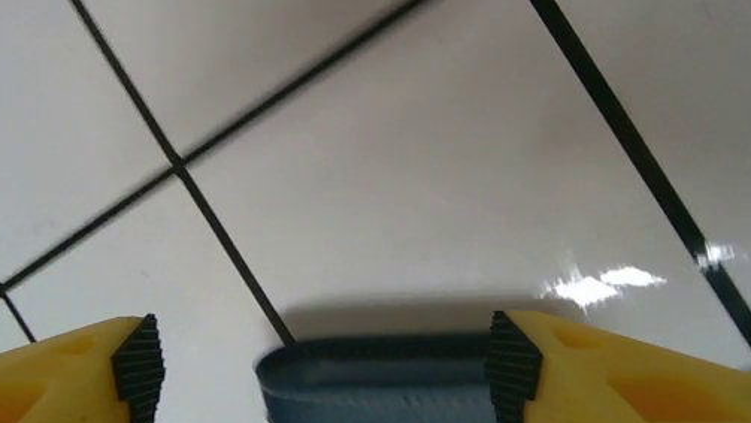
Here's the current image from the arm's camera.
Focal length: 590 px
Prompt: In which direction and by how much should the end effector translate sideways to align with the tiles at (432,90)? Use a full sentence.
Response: I need to move sideways to line up with the tiles at (432,90), and the move is 1.0 in right.

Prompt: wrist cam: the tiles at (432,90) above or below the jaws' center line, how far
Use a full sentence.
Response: In the tool frame, the up-or-down offset from the tool line to the tiles at (432,90) is 0.9 in up.

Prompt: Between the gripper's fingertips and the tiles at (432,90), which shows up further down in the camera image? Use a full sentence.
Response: In the camera image, the gripper's fingertips appear further down.

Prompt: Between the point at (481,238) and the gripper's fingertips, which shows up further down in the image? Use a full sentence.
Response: The gripper's fingertips are further down in the image.

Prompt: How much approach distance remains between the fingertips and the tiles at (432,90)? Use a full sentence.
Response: Counting only the direction the gripper points, the tiles at (432,90) is ahead of the jaw tips by 2.0 in.

